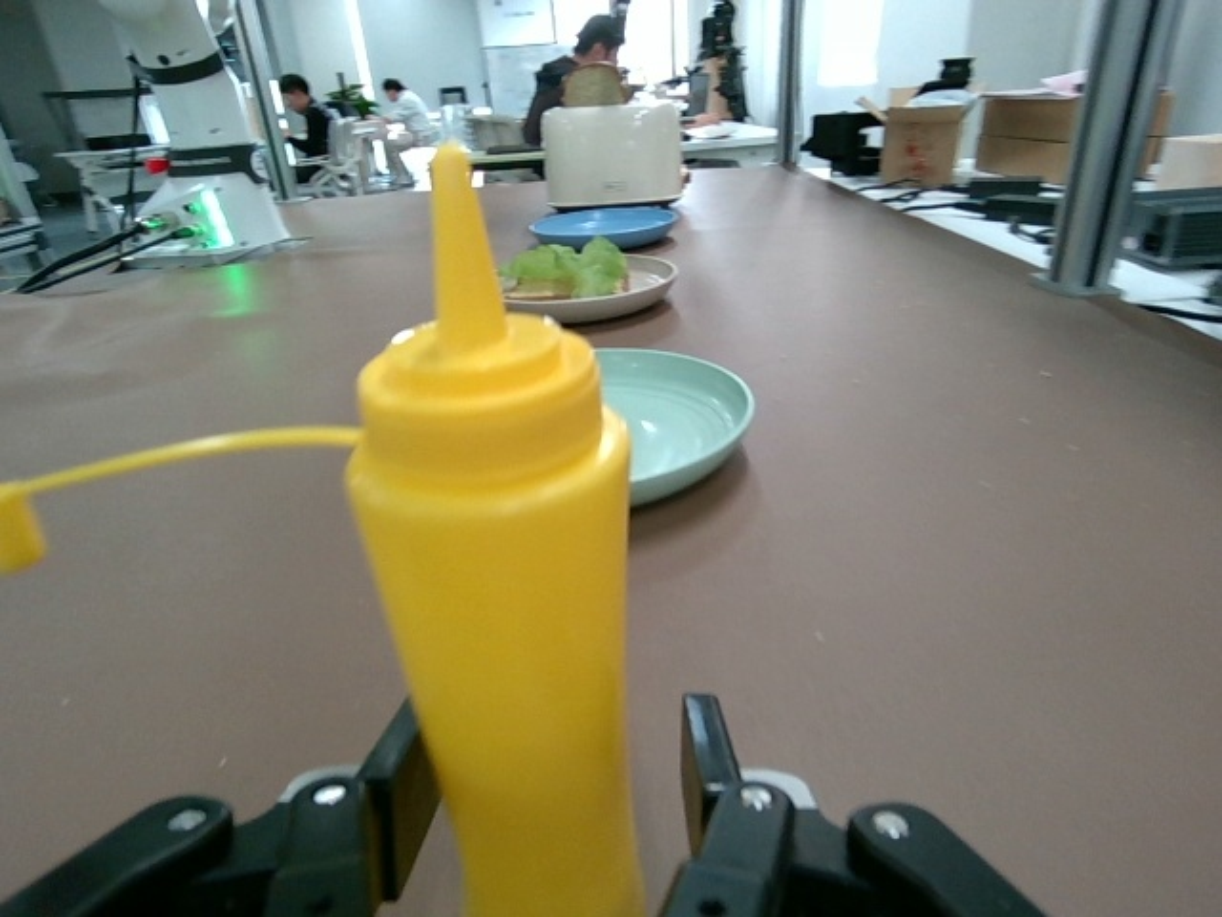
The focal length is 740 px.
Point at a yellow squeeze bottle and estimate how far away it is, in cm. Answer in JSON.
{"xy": [489, 459], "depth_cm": 10.1}
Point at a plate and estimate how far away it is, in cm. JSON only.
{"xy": [684, 405], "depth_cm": 44.8}
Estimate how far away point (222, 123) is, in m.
1.029
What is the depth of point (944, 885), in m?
0.094
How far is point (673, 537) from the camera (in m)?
0.339
